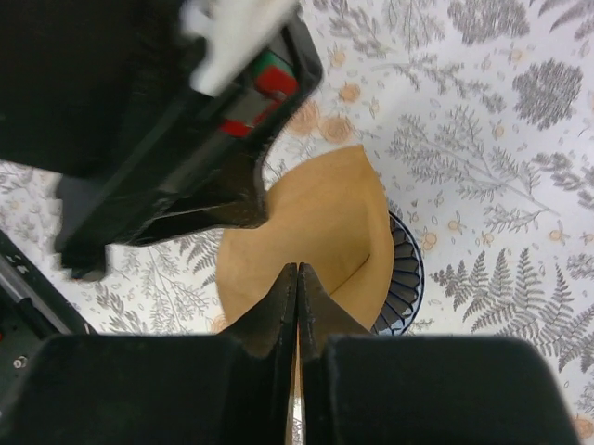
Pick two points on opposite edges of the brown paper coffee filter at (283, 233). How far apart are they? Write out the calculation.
Physical size ≈ 8.7 cm
Endpoints: (224, 231), (391, 238)
Size in pixels = √((391 − 224)² + (238 − 231)²) = 167 px
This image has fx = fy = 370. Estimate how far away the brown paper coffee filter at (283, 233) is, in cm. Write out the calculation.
Depth = focal length × physical size / size in pixels = 370 × 8.7 / 167 = 19.3 cm
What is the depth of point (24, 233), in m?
0.439
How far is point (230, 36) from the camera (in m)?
0.069
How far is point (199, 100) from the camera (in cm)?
7.3
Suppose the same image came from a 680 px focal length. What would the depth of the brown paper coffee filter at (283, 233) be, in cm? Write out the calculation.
Depth = focal length × physical size / size in pixels = 680 × 8.7 / 167 = 35.4 cm
